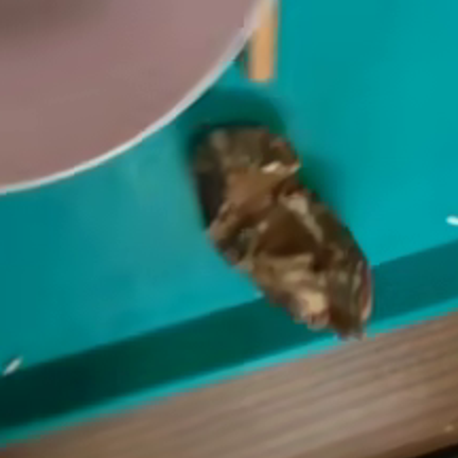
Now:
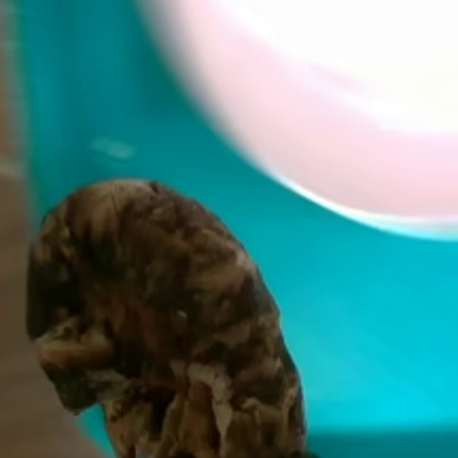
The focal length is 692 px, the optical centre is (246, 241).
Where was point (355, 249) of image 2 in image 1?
hidden
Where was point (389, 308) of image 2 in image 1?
[103, 214]
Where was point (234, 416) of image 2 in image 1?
moved
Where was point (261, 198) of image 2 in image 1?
out of view
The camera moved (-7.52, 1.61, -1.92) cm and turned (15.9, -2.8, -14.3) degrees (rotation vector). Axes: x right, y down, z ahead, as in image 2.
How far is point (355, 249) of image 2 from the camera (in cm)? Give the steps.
In image 1: hidden, so can't triangulate
Depth by eye ≈ 19.7 cm
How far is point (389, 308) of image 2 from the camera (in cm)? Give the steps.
In image 1: (103, 214)
Lens distortion: small
Corrected for the turn = (103, 214) rotated by (-15.9, 2.8, 14.3) degrees = (122, 375)
Shift in x = 122 - 389 = -267 px
Pixels from centre = 122 - 246 = -124 px
Depth = (focal length * move right - pixels from centre * move ahead) / shift = (692 * (-7.52) - (-124) * (-1.92)) / (-267) = (-5203.84 - 238.08) / (-267) = -5441.92 / (-267) = 20.4 cm
